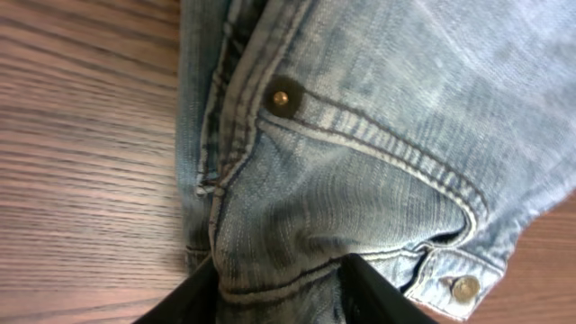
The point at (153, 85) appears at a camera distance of 0.109 m.
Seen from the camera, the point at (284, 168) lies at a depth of 0.119 m.
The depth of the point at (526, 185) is 0.188 m.
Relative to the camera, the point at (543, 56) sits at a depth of 0.149 m.
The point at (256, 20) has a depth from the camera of 0.105 m.
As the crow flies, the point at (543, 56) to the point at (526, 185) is 0.084 m.
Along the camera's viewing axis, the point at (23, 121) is 0.104 m out.
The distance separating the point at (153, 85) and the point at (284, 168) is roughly 0.059 m.
